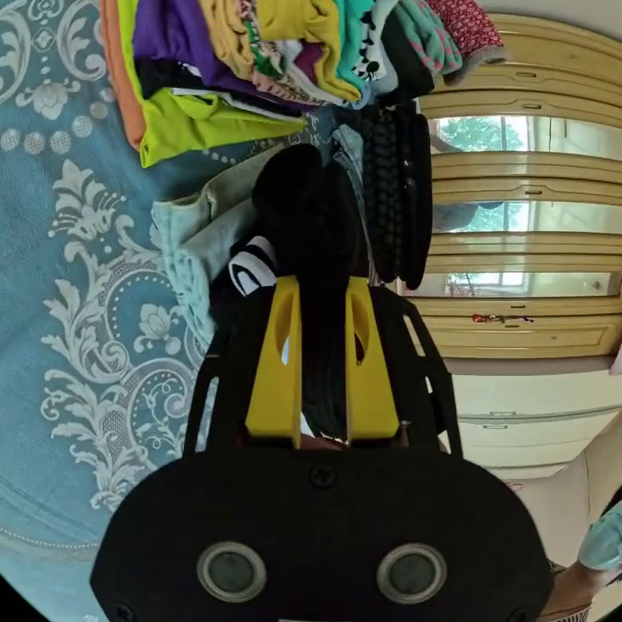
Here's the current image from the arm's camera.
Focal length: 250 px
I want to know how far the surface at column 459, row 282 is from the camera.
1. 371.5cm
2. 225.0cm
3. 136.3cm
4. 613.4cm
3. 136.3cm
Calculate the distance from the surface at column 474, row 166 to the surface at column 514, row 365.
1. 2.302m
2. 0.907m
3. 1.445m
3. 1.445m
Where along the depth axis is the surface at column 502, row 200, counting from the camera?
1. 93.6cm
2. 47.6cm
1. 93.6cm
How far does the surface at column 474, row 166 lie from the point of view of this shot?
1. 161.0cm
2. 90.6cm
2. 90.6cm
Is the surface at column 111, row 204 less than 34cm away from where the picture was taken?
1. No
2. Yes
2. Yes
